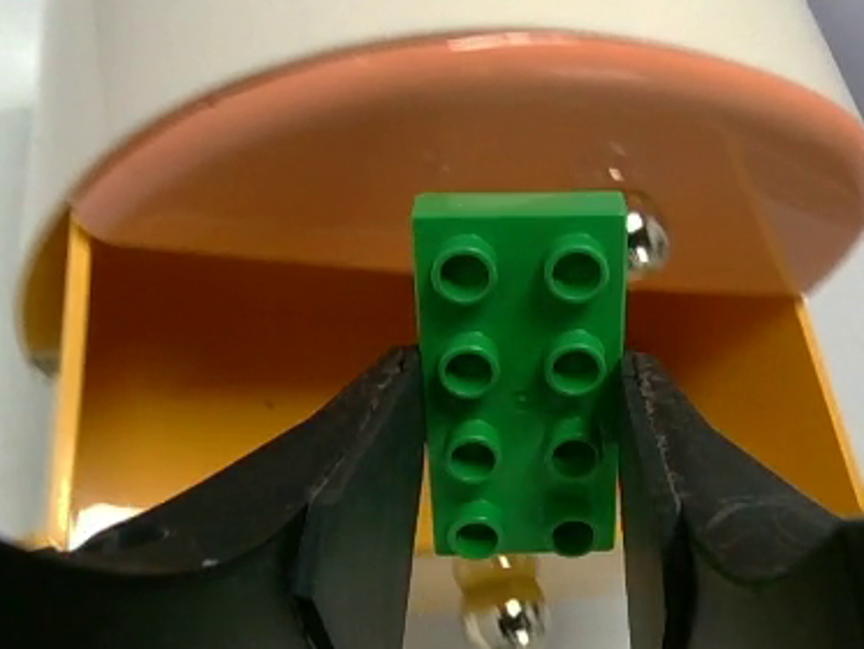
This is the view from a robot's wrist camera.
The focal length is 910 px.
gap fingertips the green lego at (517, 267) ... 2 cm
